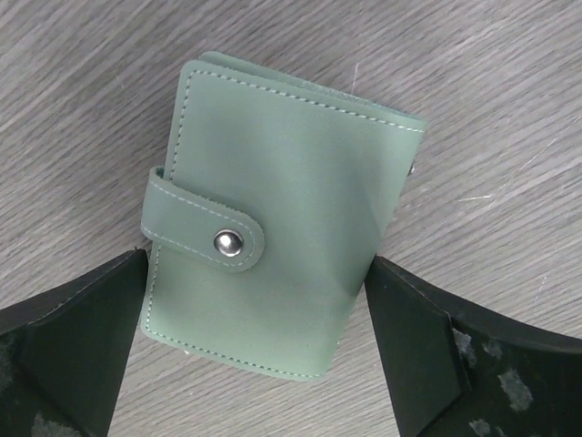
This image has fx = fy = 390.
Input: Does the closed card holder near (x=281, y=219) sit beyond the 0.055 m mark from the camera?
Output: yes
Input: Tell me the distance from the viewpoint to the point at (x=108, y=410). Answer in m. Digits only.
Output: 0.113
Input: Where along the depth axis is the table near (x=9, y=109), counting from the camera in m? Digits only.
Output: 0.136
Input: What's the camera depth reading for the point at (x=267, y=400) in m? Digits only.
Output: 0.179
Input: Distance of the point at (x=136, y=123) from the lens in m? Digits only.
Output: 0.138
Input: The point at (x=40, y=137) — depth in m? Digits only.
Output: 0.139
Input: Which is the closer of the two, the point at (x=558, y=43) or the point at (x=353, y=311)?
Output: point at (x=558, y=43)
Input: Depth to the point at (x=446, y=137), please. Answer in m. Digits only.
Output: 0.141
